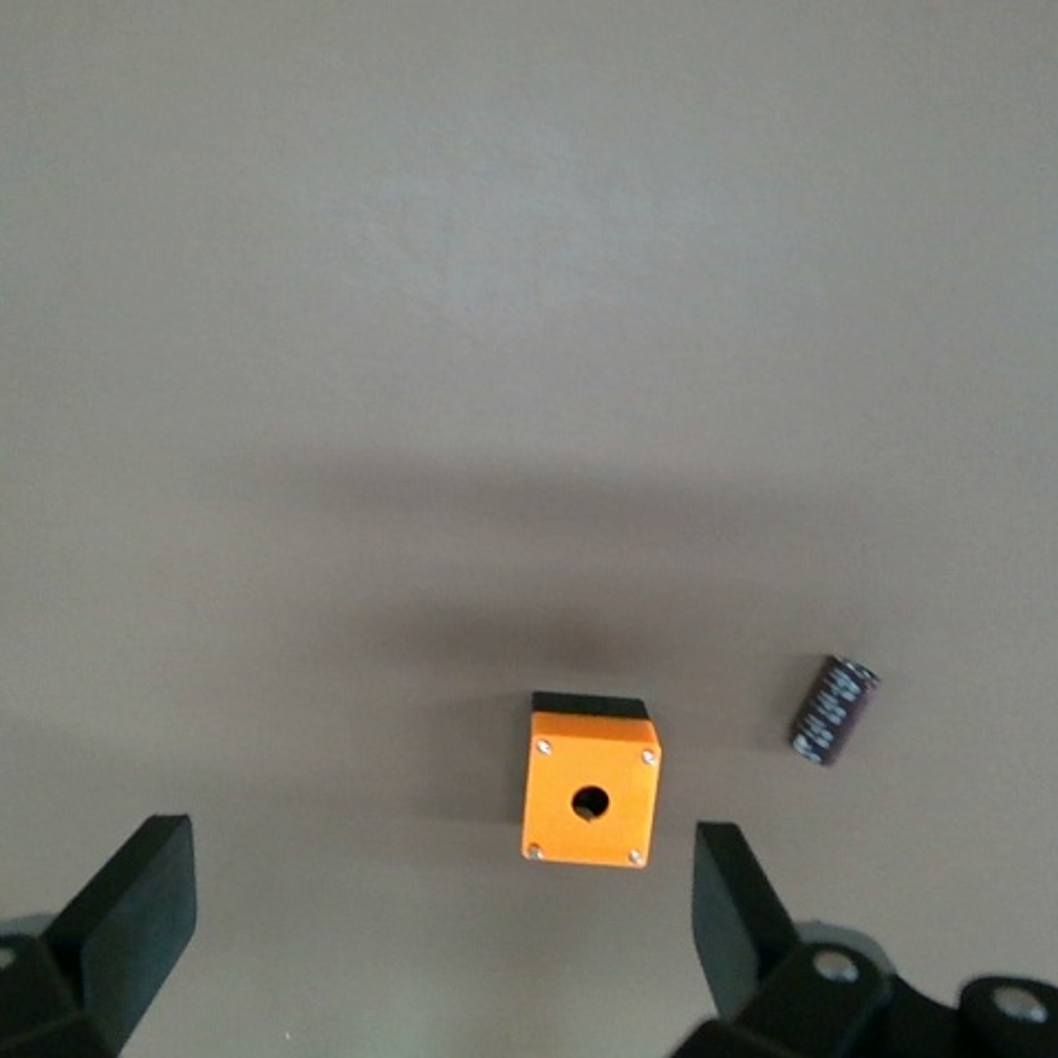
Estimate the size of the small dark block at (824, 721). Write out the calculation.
True span ~ 6.3 cm
Opposite edges: (806, 759), (854, 665)
Span in the image = sqrt((854 - 806)**2 + (759 - 665)**2) = 106 px
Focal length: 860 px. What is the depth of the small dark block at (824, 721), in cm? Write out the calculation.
Distance = focal length * true span / span in the image = 860 * 6.3 / 106 = 51.1 cm
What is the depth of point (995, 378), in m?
0.479
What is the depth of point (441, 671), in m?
0.527
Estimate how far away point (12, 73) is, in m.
0.455
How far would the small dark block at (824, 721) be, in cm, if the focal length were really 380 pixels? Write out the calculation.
Distance = focal length * true span / span in the image = 380 * 6.3 / 106 = 22.6 cm
